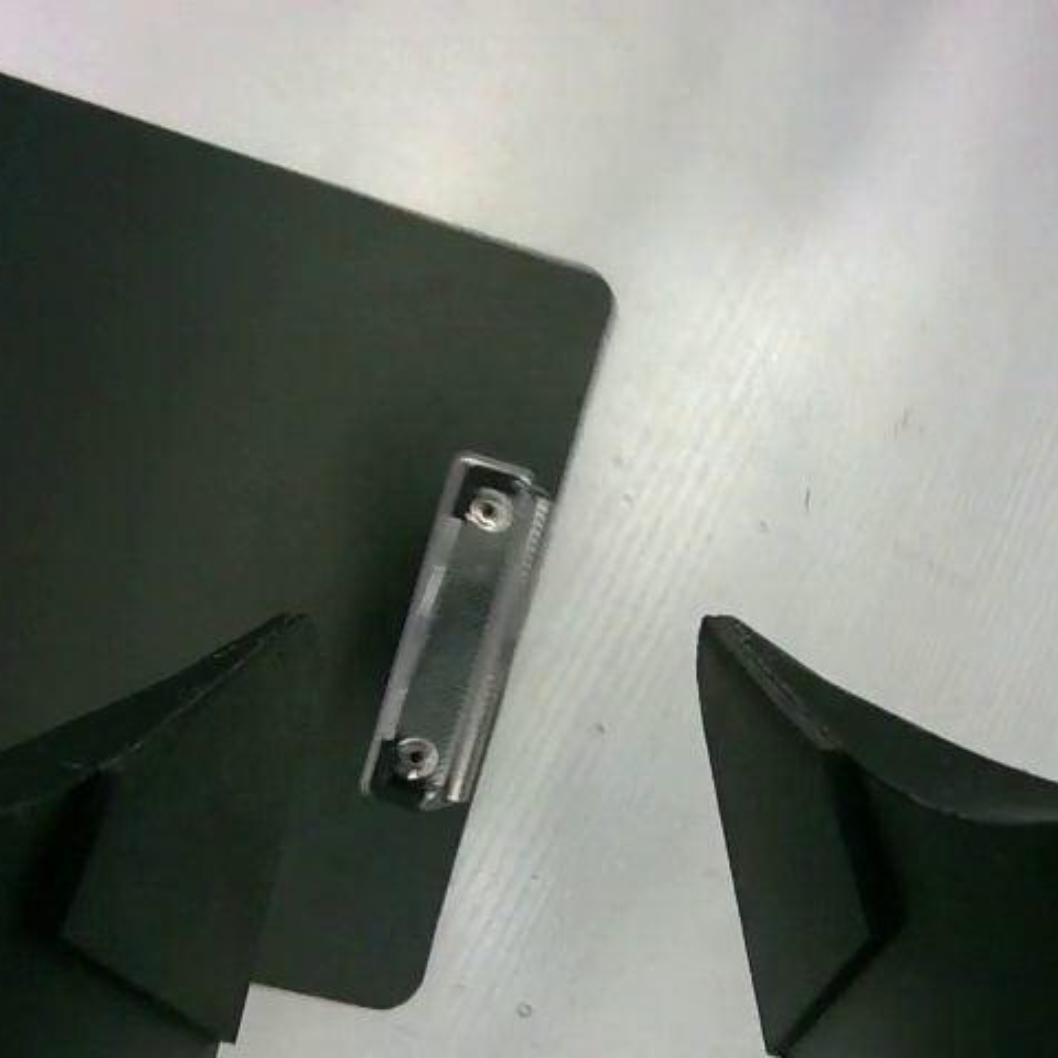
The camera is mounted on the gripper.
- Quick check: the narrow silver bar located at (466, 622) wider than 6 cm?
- no
